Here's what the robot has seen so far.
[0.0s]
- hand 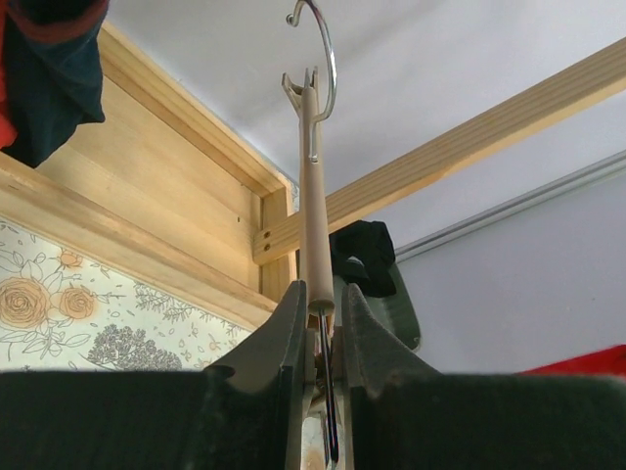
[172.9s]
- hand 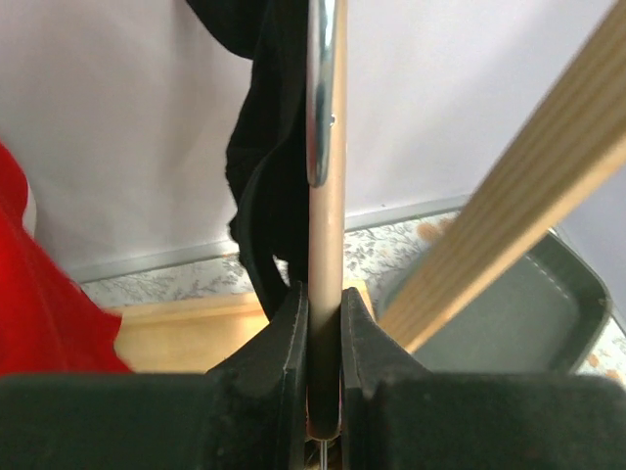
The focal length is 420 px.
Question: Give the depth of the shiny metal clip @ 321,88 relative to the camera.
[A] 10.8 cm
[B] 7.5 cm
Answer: A

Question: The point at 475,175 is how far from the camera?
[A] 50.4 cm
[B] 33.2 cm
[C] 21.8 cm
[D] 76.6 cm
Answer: D

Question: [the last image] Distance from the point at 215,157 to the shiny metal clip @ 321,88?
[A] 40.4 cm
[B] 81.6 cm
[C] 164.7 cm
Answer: A

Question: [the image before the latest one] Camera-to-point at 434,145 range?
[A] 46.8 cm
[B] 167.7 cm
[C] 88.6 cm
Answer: A

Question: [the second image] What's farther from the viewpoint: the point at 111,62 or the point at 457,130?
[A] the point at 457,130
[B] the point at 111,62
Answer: A

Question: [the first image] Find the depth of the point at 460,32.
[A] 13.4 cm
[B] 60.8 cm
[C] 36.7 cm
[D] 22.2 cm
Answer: B

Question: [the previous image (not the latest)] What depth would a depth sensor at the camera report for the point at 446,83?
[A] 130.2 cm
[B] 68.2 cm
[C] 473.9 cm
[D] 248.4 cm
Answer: B

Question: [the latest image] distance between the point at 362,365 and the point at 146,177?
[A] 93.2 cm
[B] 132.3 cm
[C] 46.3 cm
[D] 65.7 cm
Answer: C

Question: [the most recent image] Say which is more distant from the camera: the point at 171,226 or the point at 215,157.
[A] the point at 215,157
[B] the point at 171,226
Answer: B

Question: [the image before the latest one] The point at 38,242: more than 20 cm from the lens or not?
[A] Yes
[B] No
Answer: A

